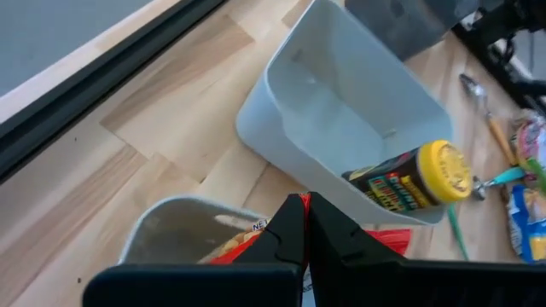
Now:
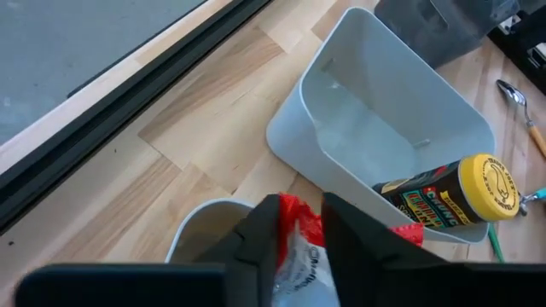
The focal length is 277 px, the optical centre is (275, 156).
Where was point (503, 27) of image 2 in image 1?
[465, 24]
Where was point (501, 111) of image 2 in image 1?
[463, 104]
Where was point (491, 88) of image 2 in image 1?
[455, 82]
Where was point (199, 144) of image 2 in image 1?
[166, 133]
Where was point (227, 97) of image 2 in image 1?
[195, 86]
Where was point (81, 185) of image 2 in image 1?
[38, 174]
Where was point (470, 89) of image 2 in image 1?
[435, 83]
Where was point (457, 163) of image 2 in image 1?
[417, 149]
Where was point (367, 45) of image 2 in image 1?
[335, 36]
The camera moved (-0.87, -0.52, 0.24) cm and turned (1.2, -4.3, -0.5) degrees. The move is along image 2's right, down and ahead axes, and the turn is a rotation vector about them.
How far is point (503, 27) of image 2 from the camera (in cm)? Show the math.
Same point in image 1: (465, 24)
Lens distortion: small
Without the rotation = (465, 24) rotated by (-1.2, 4.3, 0.5) degrees = (496, 26)
Parallax in x = 496 - 503 = -7 px, too small to triangulate
Estimated depth ≈ 52.2 cm
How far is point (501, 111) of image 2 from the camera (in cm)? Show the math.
Same point in image 1: (463, 104)
Lens distortion: small
Without the rotation = (463, 104) rotated by (-1.2, 4.3, 0.5) degrees = (495, 109)
Parallax in x = 495 - 501 = -6 px, too small to triangulate
Estimated depth ≈ 45.9 cm
